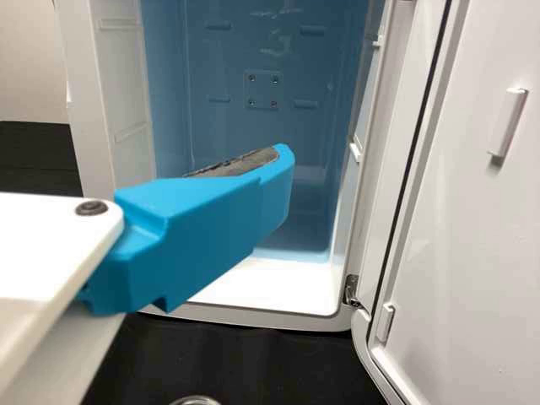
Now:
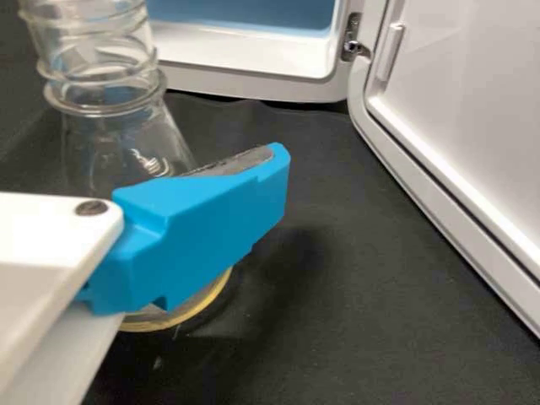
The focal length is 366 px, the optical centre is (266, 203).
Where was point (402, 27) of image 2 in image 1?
[393, 308]
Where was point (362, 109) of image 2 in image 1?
[366, 352]
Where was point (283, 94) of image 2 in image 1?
[296, 325]
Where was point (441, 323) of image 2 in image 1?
out of view
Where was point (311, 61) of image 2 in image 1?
[318, 293]
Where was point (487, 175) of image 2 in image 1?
out of view
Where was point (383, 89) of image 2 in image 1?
[383, 346]
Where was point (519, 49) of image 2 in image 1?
[485, 378]
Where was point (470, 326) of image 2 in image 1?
out of view
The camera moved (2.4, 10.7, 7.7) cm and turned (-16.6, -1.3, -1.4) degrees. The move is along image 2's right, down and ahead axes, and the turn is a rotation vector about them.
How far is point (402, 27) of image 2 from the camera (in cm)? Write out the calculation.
Same point in image 1: (393, 308)
Lens distortion: small
With the camera's turn undone = (393, 308) rotated by (16.6, 1.3, 1.4) degrees = (396, 203)
Parallax in y = 203 − 27 = 176 px
Pixels from centre = 203 − 203 = 0 px
Depth = (focal length × move down − pixels from centre × move ahead) ÷ parallax = (366 × 10.7 − 0 × 7.7) ÷ 176 = (3916.2 − 0) ÷ 176 = 3916.2 ÷ 176 = 22.3 cm
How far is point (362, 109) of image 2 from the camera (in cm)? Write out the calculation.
Same point in image 1: (366, 352)
Lens distortion: small
With the camera's turn undone = (366, 352) rotated by (16.6, 1.3, 1.4) degrees = (365, 241)
Parallax in y = 241 − 109 = 132 px
Pixels from centre = 241 − 203 = 38 px
Depth = (focal length × move down − pixels from centre × move ahead) ÷ parallax = (366 × 10.7 − 38 × 7.7) ÷ 132 = (3916.2 − 292.6) ÷ 132 = 3623.6 ÷ 132 = 27.5 cm
